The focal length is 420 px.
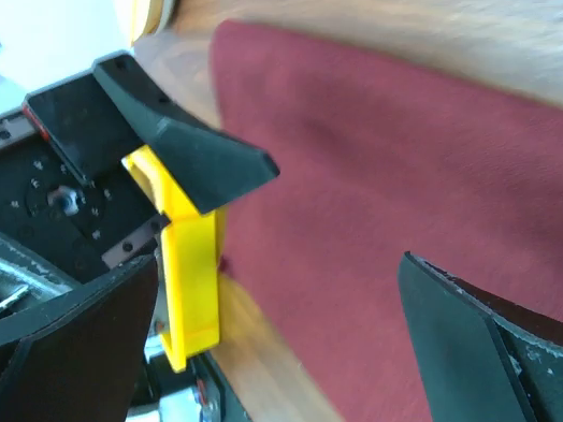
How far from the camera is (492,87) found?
16.5 centimetres

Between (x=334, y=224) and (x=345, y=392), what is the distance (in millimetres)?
123

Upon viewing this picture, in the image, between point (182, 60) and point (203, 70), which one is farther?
point (182, 60)

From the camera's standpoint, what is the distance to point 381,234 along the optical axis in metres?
0.24

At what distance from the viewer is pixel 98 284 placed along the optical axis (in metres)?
0.11

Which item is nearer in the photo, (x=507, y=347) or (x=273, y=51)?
(x=507, y=347)

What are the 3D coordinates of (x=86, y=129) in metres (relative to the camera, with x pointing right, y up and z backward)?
(-0.100, 0.042, -0.215)

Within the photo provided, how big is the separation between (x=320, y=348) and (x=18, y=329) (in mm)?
264

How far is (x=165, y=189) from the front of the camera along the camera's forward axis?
41.4cm

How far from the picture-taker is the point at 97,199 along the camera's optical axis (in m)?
0.22

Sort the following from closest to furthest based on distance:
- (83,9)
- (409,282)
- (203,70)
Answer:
(409,282) < (203,70) < (83,9)

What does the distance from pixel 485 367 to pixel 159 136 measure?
7.41 inches

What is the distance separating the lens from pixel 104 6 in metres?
0.66

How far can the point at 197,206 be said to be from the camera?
0.24 metres

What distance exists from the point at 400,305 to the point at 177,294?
0.961 feet

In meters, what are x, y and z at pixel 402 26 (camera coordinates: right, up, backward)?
(0.057, 0.087, -0.199)

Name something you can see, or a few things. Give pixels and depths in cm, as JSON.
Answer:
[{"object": "napkin", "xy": [412, 184], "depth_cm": 21.1}]

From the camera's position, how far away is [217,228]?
18.35 inches
